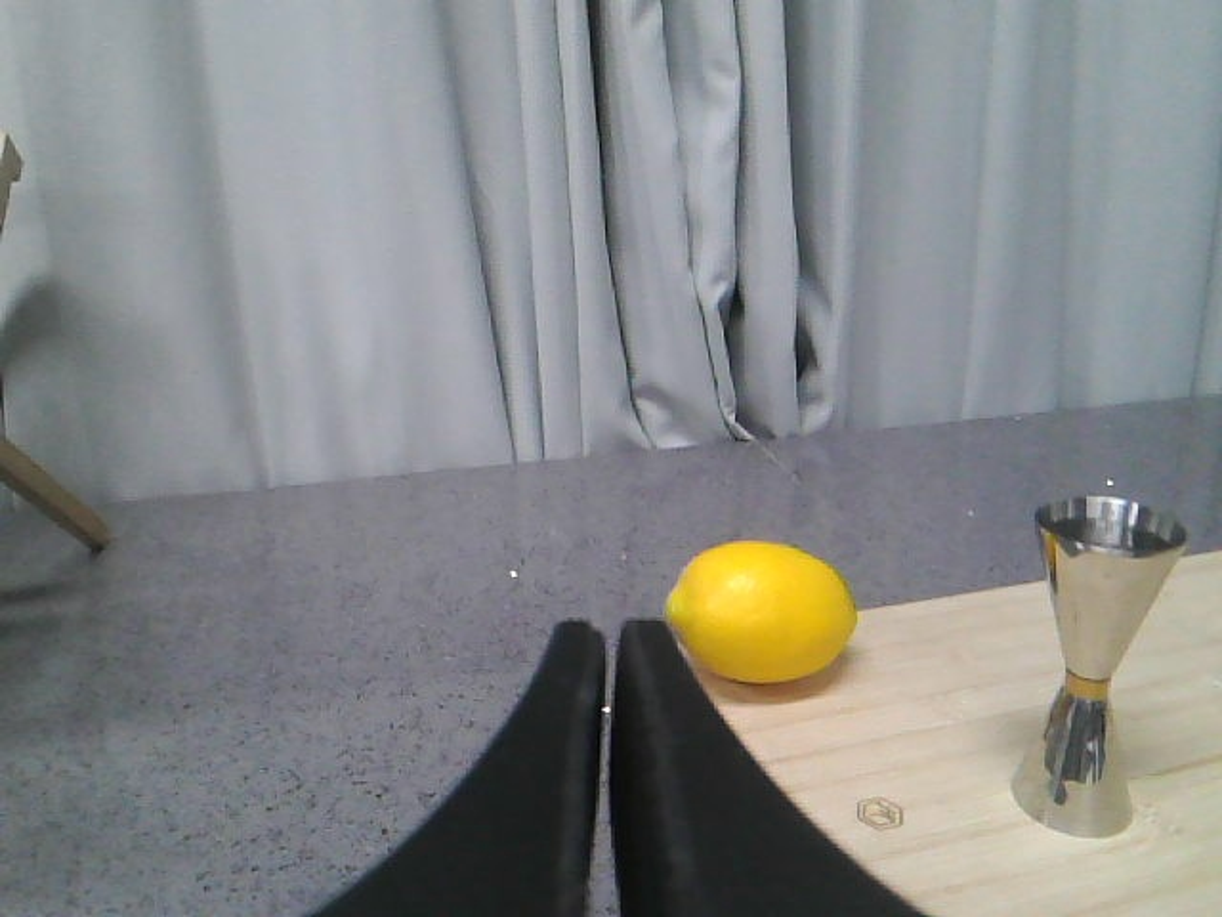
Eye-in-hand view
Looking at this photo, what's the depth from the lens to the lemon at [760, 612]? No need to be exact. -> I'd estimate 0.41 m.
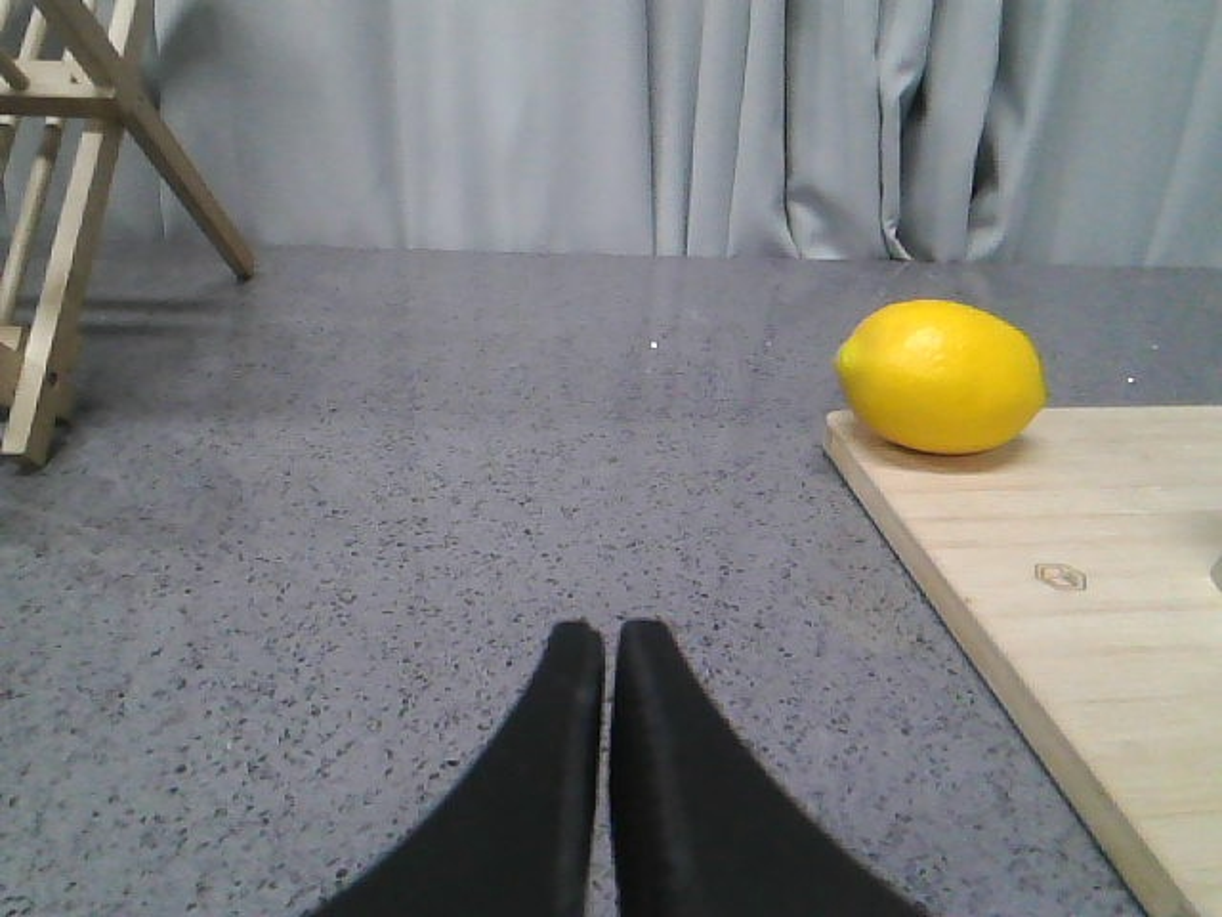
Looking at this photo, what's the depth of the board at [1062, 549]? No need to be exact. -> I'd estimate 0.34 m.
